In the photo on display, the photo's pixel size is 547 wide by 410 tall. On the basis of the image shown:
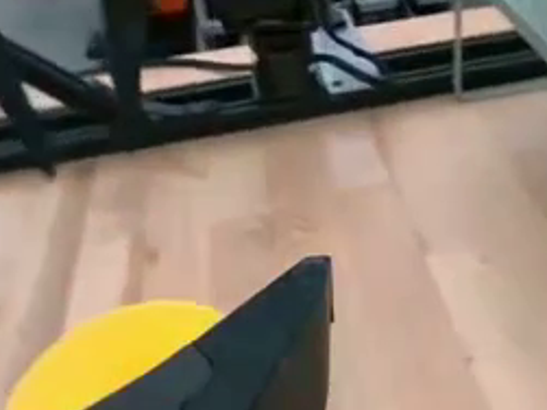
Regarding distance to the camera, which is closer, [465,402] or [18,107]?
[18,107]

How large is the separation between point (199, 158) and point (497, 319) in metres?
0.30

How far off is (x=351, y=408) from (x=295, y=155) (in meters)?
0.26

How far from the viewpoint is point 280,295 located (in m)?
0.09

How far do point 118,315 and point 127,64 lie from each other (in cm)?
15.9

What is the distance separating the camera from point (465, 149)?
55.9 cm

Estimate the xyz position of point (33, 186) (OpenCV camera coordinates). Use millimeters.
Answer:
(-194, -16, 613)

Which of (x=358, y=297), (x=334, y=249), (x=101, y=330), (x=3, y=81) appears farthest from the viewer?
(x=334, y=249)

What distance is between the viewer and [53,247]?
0.54 meters

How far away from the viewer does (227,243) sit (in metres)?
0.51

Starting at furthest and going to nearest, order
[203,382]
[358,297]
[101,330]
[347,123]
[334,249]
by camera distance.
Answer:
[347,123] → [334,249] → [358,297] → [101,330] → [203,382]

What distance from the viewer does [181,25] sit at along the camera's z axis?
8.464 feet

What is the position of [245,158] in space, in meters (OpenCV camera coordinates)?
(-0.022, -0.040, 0.601)

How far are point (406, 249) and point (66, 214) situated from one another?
268 mm

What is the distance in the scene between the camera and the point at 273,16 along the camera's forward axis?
1.910 feet

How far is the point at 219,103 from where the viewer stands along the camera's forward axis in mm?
636

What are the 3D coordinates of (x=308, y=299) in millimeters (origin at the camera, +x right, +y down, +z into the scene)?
(5, 12, 88)

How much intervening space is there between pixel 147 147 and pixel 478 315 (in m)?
0.34

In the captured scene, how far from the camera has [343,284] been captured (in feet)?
1.50

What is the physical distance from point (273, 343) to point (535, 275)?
1.299ft

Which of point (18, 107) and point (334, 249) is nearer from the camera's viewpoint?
point (18, 107)

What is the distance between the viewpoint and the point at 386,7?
2208 mm

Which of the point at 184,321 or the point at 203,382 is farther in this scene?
the point at 184,321
